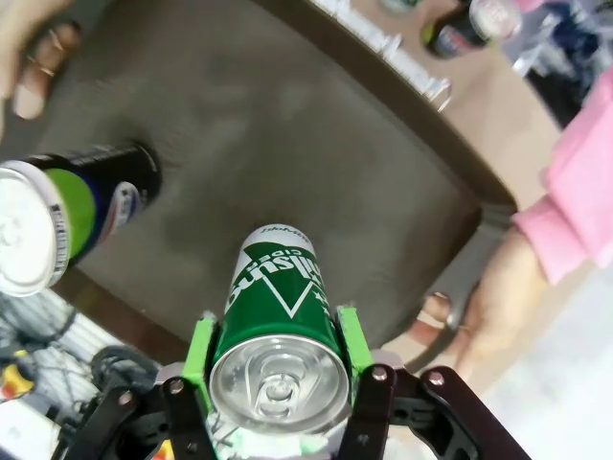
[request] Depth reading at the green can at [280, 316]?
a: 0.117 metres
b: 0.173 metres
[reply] a
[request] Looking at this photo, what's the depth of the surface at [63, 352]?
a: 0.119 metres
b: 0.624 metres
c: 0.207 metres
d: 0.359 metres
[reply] b
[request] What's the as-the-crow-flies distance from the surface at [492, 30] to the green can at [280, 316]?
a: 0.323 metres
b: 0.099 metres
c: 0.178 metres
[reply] a
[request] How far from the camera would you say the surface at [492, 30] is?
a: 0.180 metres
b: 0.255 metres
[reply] b
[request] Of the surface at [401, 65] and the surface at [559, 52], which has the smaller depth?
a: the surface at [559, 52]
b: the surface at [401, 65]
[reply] b
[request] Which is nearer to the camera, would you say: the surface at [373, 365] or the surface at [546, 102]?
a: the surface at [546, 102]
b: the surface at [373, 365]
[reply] b
